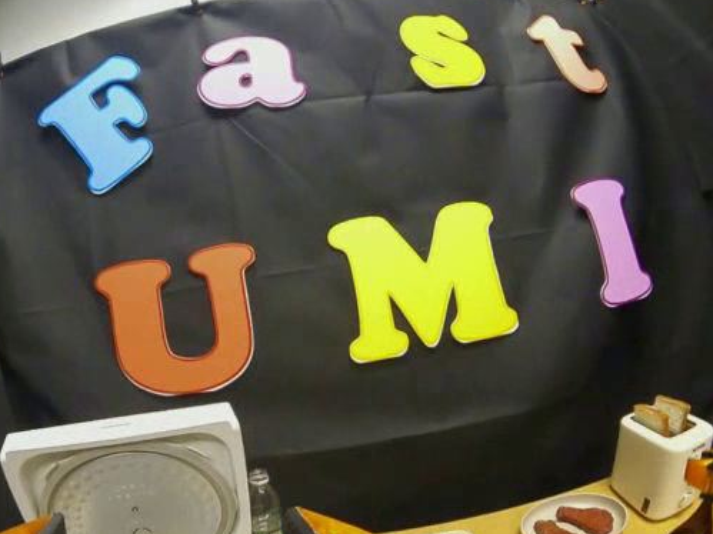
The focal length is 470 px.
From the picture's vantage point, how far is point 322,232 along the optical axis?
0.835 m

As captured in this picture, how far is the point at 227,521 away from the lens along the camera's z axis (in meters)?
0.382

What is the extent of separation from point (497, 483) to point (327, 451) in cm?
37.8

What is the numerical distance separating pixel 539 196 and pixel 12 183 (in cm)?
110.9

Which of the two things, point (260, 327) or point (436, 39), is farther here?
point (436, 39)

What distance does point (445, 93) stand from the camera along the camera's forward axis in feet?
2.986

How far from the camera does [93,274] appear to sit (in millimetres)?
769

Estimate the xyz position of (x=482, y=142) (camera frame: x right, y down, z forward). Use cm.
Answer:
(27.9, -28.8, 89.8)

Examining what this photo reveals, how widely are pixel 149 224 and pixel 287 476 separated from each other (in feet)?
1.964

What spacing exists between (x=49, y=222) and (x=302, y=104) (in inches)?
23.21

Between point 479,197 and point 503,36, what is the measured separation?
499 mm

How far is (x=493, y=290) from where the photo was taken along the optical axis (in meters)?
0.857

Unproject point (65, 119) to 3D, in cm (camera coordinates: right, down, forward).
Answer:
(-60.3, -40.1, 81.4)

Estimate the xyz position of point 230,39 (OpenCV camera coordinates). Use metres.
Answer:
(-0.229, -0.597, 0.901)

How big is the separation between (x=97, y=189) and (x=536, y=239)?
88.9cm

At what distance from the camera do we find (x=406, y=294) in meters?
0.834

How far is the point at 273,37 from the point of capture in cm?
92.0

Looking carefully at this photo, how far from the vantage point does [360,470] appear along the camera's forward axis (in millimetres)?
762

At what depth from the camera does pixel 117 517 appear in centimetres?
33.3

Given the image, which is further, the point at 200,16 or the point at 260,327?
the point at 200,16
